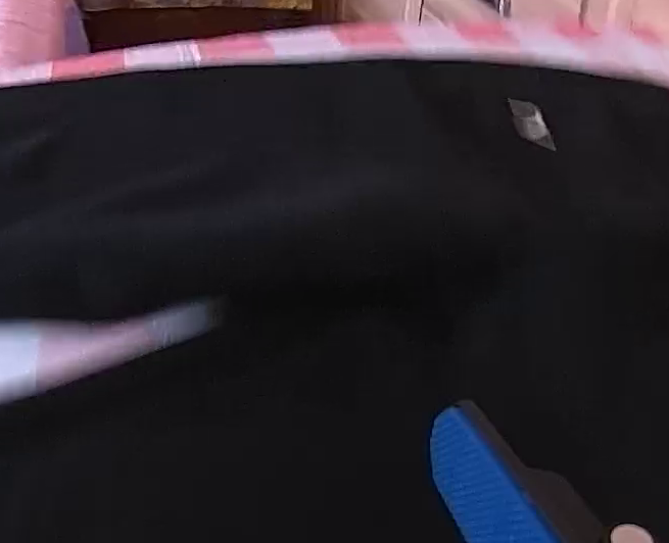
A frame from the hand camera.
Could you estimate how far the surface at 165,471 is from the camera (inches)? 9.0 in
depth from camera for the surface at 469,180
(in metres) 0.342 m
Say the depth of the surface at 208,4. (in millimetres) 1317 mm
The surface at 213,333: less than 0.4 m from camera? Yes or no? yes
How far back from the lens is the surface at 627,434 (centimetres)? 25.7 cm
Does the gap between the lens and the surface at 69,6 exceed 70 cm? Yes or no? yes
